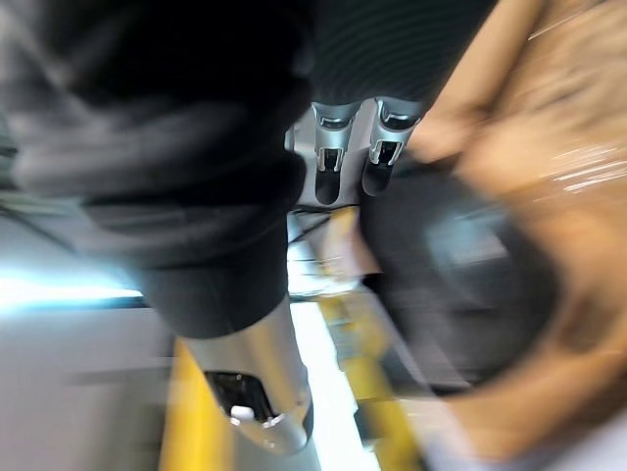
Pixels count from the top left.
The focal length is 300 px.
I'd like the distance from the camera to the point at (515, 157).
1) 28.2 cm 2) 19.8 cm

2) 19.8 cm

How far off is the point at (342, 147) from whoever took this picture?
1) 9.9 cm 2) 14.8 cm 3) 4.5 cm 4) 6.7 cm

2) 14.8 cm

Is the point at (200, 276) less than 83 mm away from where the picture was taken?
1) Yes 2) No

1) Yes

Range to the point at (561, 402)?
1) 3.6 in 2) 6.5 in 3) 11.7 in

2) 6.5 in

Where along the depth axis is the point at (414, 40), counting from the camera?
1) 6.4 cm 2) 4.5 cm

1) 6.4 cm

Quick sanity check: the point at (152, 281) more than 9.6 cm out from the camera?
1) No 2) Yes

1) No

